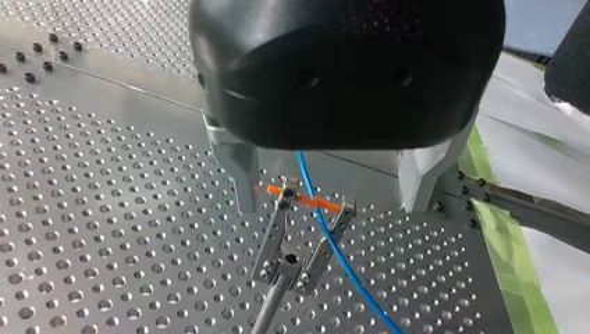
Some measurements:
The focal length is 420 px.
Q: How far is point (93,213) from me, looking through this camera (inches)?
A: Approximately 13.3 in.
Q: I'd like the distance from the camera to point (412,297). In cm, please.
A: I'd say 37.4 cm.
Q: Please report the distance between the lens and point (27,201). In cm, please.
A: It's 32.8 cm away.
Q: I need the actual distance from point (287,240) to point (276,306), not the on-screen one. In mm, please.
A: My estimate is 154 mm.
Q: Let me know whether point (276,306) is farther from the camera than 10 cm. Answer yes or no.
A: yes
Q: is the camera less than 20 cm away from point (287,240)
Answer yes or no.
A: no
